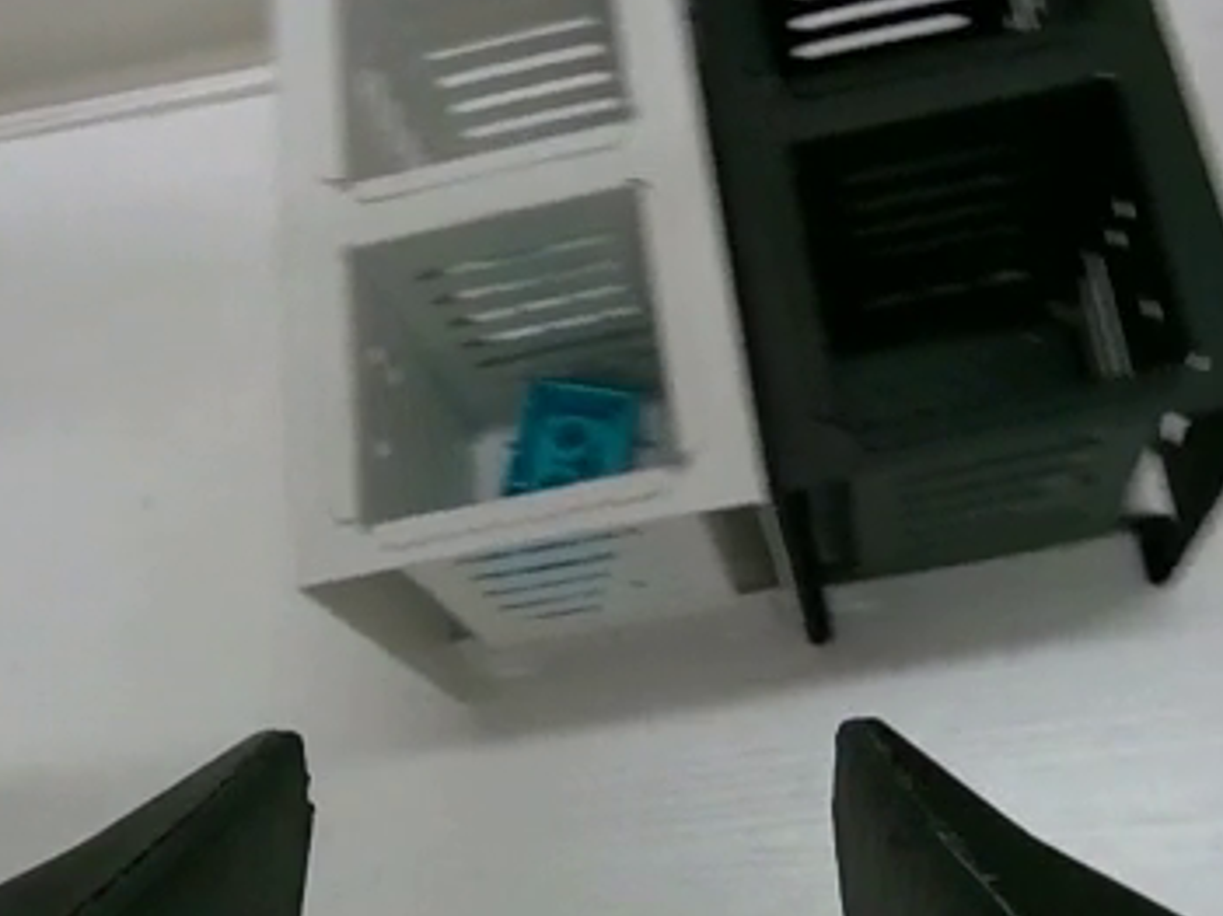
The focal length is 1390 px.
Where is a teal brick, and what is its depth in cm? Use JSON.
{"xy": [571, 438], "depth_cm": 40.9}
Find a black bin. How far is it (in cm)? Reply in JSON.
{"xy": [980, 187], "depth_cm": 34.4}
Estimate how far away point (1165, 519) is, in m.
0.382
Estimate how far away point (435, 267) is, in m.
0.348
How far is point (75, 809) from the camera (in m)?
0.446
